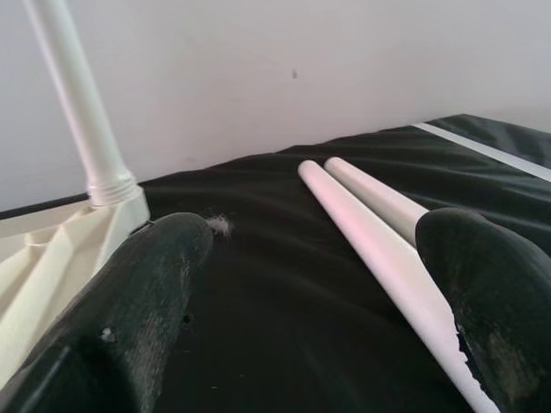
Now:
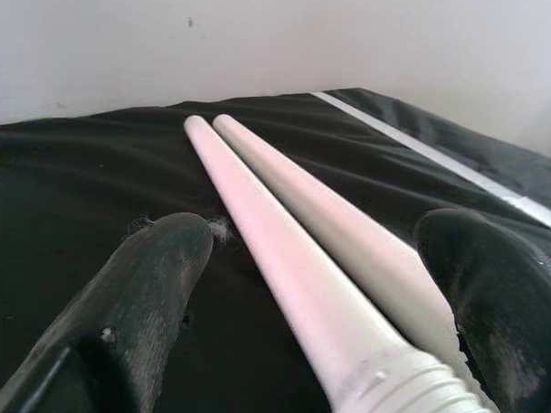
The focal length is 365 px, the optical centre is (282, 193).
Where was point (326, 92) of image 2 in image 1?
[428, 123]
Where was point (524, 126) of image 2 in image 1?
out of view
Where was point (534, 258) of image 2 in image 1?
on the gripper
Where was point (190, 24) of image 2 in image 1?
[294, 76]
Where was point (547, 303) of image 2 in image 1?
on the gripper
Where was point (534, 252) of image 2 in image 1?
on the gripper
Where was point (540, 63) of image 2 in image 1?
out of view
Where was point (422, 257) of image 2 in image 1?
on the gripper
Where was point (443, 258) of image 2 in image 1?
on the gripper
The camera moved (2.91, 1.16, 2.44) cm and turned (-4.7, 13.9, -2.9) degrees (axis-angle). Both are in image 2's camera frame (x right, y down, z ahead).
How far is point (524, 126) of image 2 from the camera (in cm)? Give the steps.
In image 1: out of view, so can't triangulate
Depth ≈ 84.2 cm
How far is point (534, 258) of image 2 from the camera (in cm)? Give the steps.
In image 1: it moves with the camera, so can't triangulate
Depth ≈ 6.6 cm
